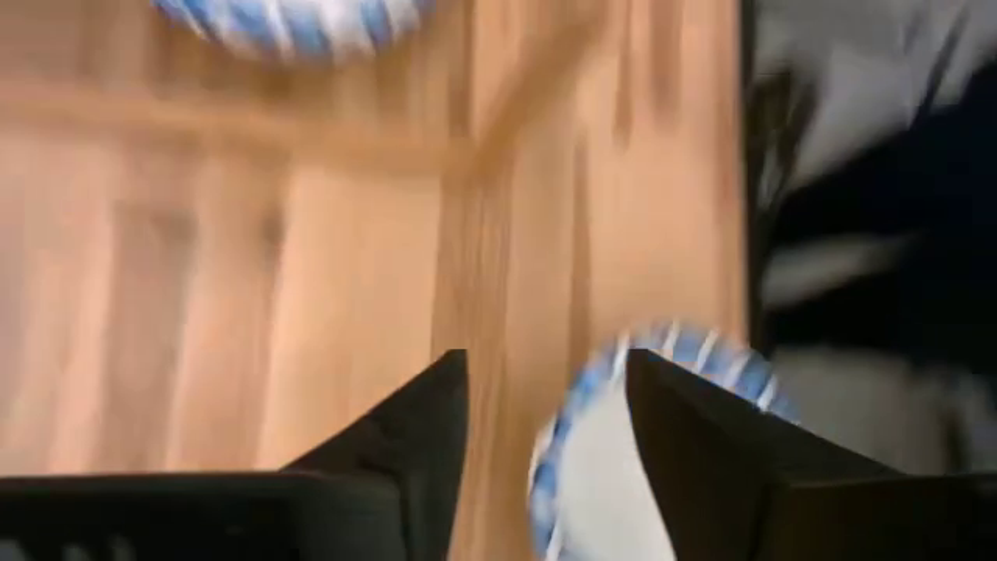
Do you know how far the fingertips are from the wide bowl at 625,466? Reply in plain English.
That's about 21.7 centimeters.
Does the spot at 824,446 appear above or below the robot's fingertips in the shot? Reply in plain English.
In the shot, the spot at 824,446 is below the robot's fingertips.
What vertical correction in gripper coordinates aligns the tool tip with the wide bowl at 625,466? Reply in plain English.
It's 14.7 centimeters down in the gripper's frame.
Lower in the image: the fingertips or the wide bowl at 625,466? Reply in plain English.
In the image, the wide bowl at 625,466 appears lower than the fingertips.
